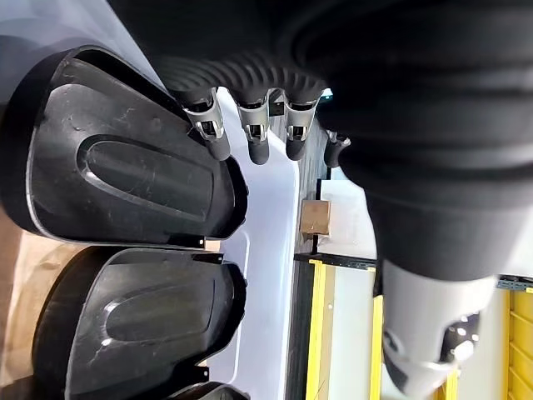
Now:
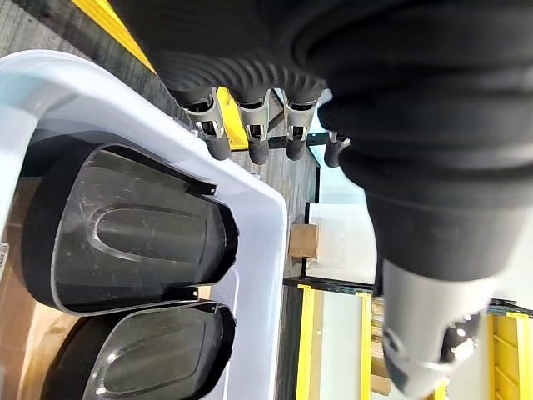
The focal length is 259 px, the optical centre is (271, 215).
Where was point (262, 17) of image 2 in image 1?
on the gripper
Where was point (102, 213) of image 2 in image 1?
[92, 143]
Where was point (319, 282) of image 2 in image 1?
[330, 257]
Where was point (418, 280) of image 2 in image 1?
on the gripper
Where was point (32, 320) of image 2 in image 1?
[19, 252]
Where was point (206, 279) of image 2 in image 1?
[214, 235]
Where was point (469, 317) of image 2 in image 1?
on the gripper
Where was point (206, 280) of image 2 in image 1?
[213, 235]
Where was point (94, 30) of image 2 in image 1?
out of view
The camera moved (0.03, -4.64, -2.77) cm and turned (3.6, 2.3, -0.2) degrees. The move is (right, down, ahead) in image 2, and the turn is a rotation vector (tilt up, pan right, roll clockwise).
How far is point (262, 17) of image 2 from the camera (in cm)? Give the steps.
In image 1: it moves with the camera, so can't triangulate
Depth by eye ≈ 6.3 cm
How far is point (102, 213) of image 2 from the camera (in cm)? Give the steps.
In image 1: (92, 143)
Lens distortion: small
Without the rotation = (92, 143) rotated by (-3.6, -2.3, 0.2) degrees = (79, 158)
Parallax in y = 158 - 213 = -55 px
Pixels from centre = 158 - 215 = -57 px
Depth = (focal length · move down - pixels from centre · move ahead) / parallax = (259 · (-4.64) - (-57) · (-2.77)) / (-55) = (-1201.76 - 157.89) / (-55) = -1359.65 / (-55) = 24.7 cm
